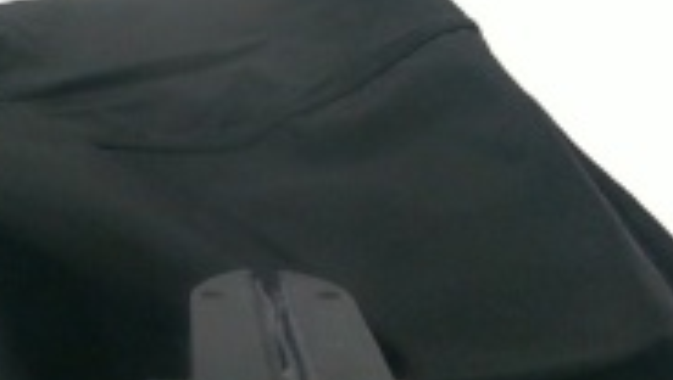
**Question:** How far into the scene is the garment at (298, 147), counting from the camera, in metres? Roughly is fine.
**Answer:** approximately 0.22 m

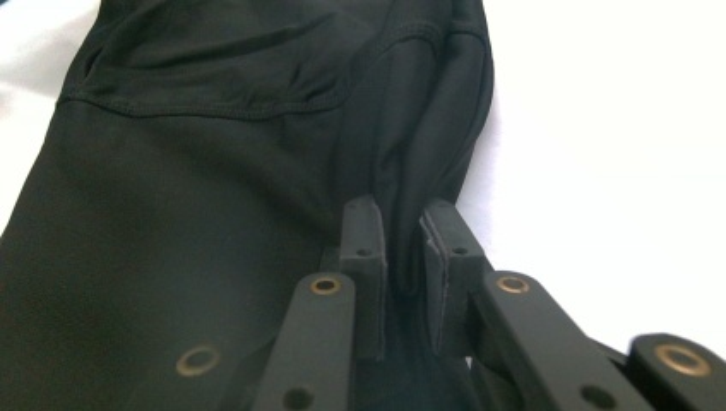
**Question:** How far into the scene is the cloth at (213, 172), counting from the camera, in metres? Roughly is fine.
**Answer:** approximately 0.16 m

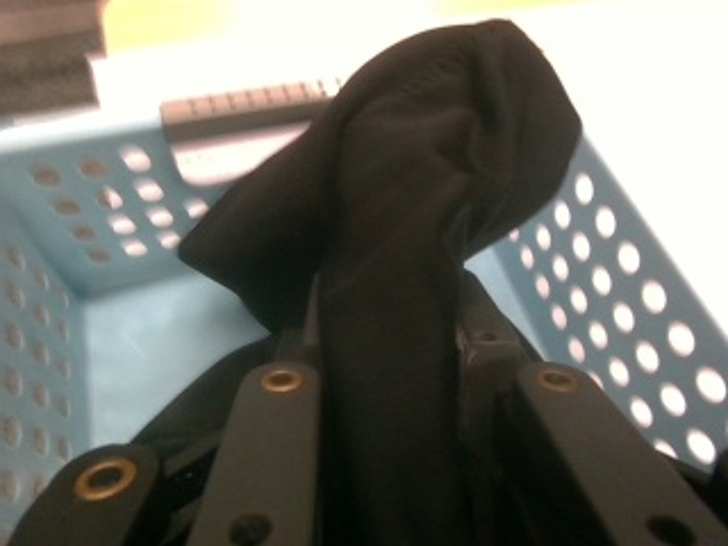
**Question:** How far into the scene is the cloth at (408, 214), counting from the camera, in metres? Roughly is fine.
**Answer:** approximately 0.09 m

